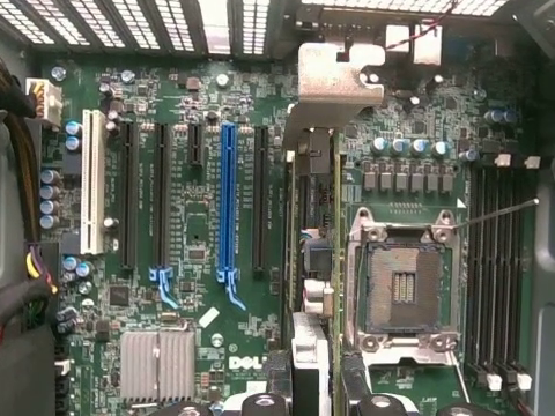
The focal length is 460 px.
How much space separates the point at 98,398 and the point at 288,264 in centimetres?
14.6

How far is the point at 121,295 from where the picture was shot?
11.13 inches

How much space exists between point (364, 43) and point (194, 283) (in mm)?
184

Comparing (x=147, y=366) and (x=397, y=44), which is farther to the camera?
(x=147, y=366)

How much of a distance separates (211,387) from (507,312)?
20.2 centimetres

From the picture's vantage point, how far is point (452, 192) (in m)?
0.301

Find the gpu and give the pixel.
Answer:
(311, 247)

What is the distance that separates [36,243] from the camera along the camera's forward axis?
0.260 metres

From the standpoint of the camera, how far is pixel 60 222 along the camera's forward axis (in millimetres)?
281

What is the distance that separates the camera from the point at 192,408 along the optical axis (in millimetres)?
101

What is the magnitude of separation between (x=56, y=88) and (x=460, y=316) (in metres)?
0.293

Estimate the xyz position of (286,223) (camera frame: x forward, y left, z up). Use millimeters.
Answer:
(289, -6, -10)

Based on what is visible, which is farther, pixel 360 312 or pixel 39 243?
pixel 360 312

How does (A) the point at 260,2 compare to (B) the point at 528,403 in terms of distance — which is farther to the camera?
(B) the point at 528,403

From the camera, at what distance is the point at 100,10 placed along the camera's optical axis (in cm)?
22.9

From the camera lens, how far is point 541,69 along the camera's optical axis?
305mm

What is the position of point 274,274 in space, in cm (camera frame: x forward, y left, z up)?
(29.1, 0.2, -4.3)

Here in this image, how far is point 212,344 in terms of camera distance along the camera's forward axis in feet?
0.940
